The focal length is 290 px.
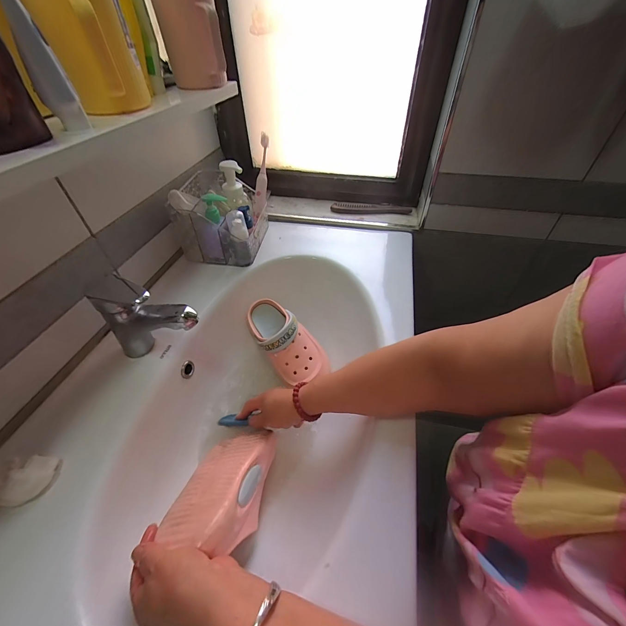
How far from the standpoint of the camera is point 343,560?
273mm

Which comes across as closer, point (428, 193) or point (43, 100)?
point (43, 100)

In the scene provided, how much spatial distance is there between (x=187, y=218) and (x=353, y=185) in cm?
42.4

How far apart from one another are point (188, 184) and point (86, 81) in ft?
1.004

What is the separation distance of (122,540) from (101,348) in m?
0.263

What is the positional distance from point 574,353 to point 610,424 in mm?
41

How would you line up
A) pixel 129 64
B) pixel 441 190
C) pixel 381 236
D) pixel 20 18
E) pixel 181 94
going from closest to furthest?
pixel 20 18, pixel 129 64, pixel 181 94, pixel 441 190, pixel 381 236

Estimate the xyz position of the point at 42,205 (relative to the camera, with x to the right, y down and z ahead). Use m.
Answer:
(-0.345, -0.137, 0.367)

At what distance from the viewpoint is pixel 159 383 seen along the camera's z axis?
435 millimetres

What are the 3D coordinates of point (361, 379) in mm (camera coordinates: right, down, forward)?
(59, 80, 348)

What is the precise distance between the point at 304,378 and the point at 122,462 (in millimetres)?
283

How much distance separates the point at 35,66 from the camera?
241mm

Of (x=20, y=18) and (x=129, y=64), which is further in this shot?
(x=129, y=64)

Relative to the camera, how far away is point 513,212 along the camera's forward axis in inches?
23.54

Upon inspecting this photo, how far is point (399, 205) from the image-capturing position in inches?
29.30

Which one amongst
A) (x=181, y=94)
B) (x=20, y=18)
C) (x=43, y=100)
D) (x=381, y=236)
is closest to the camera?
(x=20, y=18)

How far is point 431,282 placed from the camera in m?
0.745

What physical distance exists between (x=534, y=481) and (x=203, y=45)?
0.624 m

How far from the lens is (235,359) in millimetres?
575

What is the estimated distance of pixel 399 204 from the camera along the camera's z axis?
0.744m

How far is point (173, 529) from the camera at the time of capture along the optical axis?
29.5 centimetres

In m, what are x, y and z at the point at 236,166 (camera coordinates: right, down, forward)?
(-0.152, -0.293, 0.575)

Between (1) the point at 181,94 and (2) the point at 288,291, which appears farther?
(2) the point at 288,291
